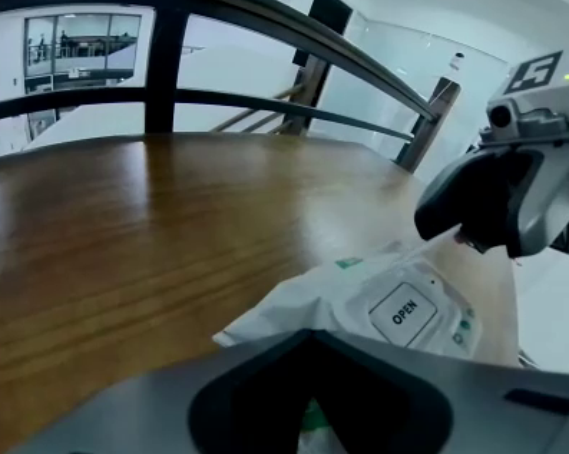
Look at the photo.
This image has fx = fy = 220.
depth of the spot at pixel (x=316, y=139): 57.5 cm
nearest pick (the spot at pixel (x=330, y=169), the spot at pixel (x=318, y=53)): the spot at pixel (x=330, y=169)
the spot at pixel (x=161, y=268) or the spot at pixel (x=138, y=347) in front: the spot at pixel (x=138, y=347)
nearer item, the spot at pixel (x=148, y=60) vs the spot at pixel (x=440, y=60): the spot at pixel (x=148, y=60)
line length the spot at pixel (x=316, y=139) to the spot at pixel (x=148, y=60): 43.6 cm
